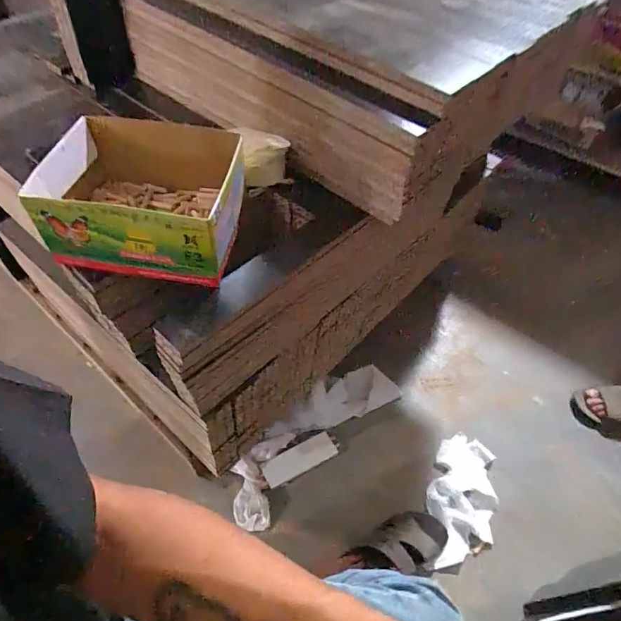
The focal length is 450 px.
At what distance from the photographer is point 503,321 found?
135.8 cm

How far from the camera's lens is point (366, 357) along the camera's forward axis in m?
1.13

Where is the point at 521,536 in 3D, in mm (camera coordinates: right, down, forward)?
(479, 515, 997)

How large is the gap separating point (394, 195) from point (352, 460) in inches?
25.98

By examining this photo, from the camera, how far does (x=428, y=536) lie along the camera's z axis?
0.93 metres

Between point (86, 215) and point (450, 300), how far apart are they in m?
1.05

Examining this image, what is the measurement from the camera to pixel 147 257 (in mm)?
592

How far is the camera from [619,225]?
152.6 cm

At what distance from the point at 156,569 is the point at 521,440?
1.09m

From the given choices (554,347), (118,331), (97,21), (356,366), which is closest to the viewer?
(118,331)

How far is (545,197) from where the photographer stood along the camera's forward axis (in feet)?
5.11

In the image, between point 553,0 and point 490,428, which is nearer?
point 553,0

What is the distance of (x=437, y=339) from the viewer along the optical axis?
4.140 ft

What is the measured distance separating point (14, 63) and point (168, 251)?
2.185ft

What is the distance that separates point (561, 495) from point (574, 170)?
3.317 ft

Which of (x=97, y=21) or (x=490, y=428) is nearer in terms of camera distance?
(x=97, y=21)

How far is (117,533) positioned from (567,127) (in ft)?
5.12

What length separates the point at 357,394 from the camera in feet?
3.68

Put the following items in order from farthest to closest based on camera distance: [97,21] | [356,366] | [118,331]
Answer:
[356,366] > [97,21] > [118,331]

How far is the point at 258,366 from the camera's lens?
74.8 cm

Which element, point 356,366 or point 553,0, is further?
point 356,366

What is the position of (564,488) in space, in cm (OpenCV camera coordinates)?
(59.2, 41.9, 104.1)

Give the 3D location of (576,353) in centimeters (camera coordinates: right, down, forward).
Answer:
(74.9, 12.7, 129.1)
